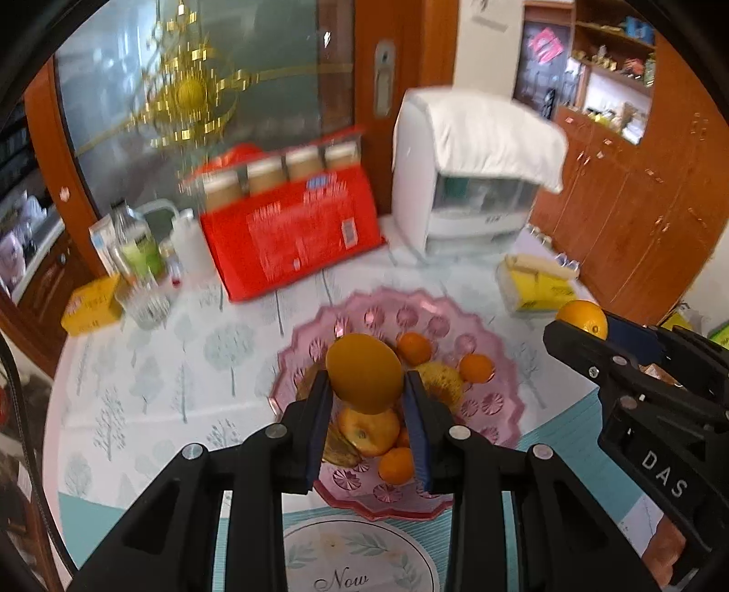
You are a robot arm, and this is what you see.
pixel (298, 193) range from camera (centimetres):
38
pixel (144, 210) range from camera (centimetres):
35
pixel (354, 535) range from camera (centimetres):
23
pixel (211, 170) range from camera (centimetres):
33
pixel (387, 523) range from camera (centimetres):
24
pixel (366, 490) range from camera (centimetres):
23
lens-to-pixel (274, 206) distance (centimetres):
37
